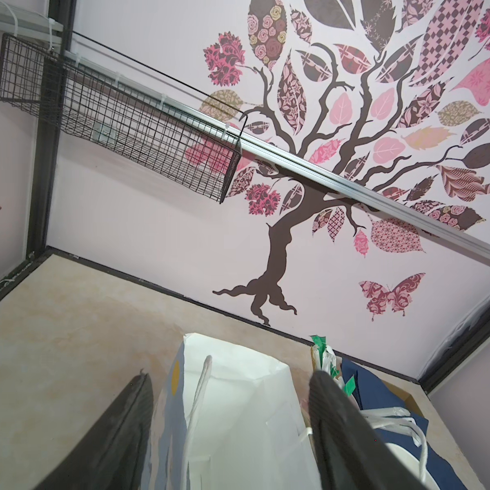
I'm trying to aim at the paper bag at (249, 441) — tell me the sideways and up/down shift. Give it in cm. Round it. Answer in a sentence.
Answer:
Depth aside, aligning with the paper bag at (249, 441) needs a move of 3 centimeters to the right and 24 centimeters down.
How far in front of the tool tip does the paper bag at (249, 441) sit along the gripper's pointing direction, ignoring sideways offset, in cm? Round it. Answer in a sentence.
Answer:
Along the tool axis, the paper bag at (249, 441) sits beyond the tool tip by 11 centimeters.
